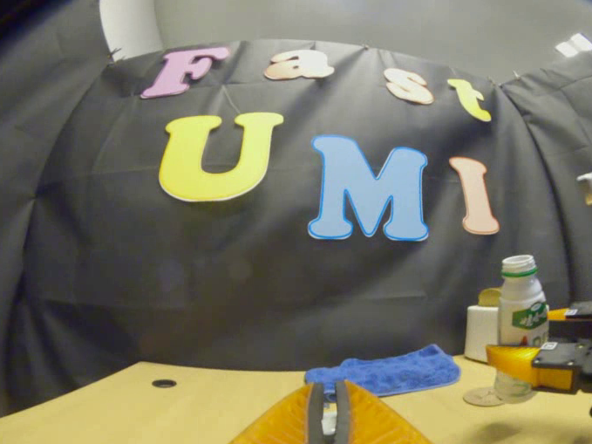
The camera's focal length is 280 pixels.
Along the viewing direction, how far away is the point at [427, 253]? That's 28.4 inches.
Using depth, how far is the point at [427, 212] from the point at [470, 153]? Roughly 14.2 inches in a straight line.
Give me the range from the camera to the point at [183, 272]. About 25.9 inches from the camera.
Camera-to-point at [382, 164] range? The depth is 31.2 inches.
